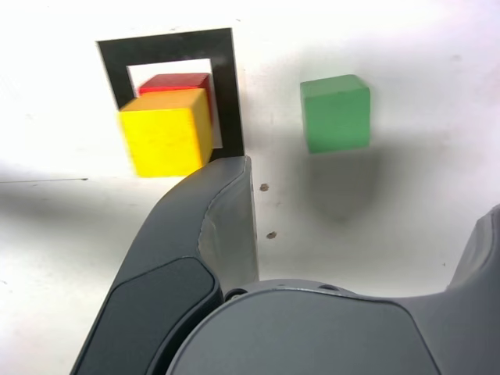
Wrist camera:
1. Looking at a see-through print of this image from behind, is the green cube @ (337, 114) to the right or left of the yellow cube @ (166, 130)?
left
2. Would moving the yellow cube @ (166, 130) rightward in the camera view bring it horizontally closer to the green cube @ (337, 114)?
yes
